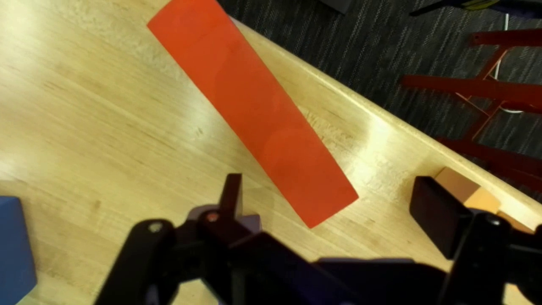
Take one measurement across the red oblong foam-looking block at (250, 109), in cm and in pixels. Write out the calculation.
True size ≈ 3.6 cm
Opposite edges: (230, 126), (281, 86)
Apparent size = √((281 - 230)² + (126 - 86)²) = 65 px
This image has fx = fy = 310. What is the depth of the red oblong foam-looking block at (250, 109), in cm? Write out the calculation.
Distance from the camera = focal length × true size / apparent size = 310 × 3.6 / 65 = 17.2 cm
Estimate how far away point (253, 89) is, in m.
0.17
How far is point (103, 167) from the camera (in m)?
0.22
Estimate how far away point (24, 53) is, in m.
0.20
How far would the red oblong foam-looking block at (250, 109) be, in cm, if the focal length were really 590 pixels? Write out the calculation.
Distance from the camera = focal length × true size / apparent size = 590 × 3.6 / 65 = 32.7 cm
